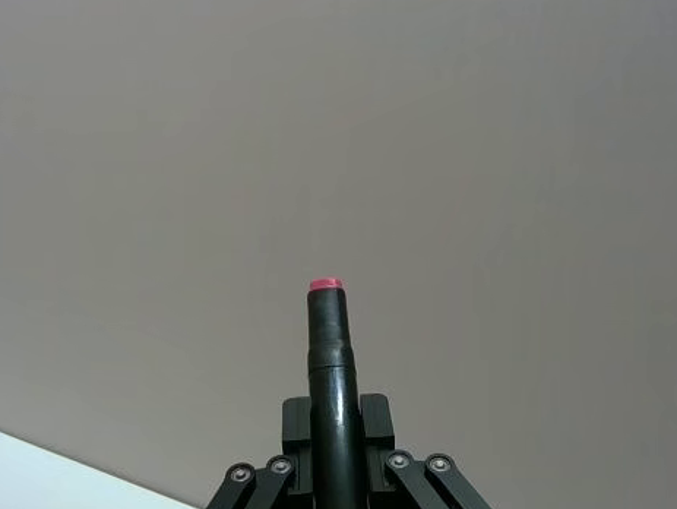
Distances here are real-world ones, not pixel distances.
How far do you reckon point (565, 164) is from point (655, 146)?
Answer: 3.9 cm
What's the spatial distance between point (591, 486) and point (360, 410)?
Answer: 21.5 cm
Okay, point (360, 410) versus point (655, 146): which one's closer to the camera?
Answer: point (360, 410)
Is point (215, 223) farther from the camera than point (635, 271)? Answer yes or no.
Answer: yes
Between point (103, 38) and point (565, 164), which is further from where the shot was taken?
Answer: point (103, 38)
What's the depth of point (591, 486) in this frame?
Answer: 30.9 cm
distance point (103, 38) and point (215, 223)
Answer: 13.8 cm
